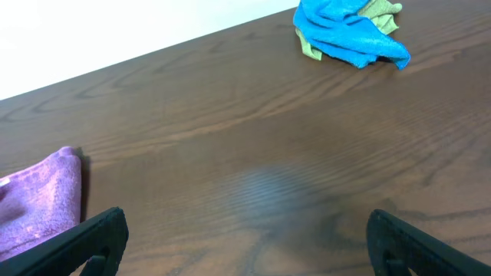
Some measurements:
Along the camera's viewing axis, the blue cloth located at column 341, row 33 is 42.8 cm out.
Getting the TCP in line with the blue cloth located at column 341, row 33 takes 16.7 cm to the right and 5.7 cm up.
